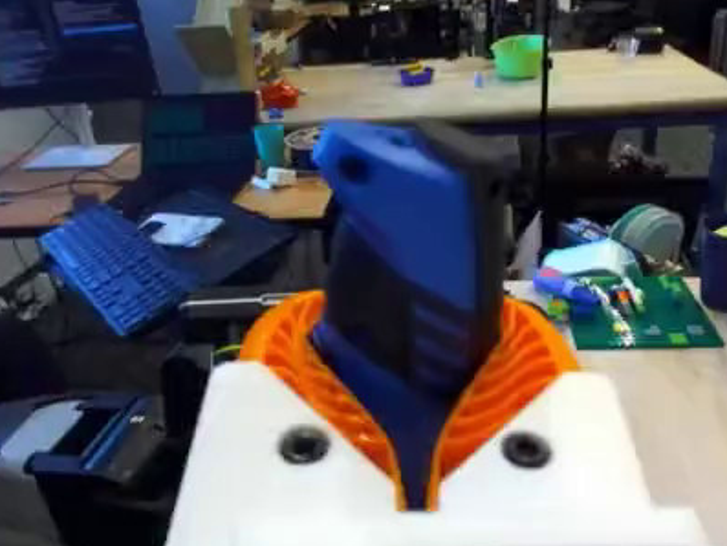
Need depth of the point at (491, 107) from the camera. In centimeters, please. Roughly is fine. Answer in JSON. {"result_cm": 203}
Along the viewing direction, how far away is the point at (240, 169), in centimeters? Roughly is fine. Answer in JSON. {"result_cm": 169}
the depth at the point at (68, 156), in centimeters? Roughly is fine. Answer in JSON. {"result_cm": 199}
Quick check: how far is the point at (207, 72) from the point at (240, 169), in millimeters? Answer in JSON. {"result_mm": 891}
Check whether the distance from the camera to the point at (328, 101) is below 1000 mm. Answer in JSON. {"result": false}
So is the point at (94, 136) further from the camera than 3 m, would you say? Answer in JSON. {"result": false}
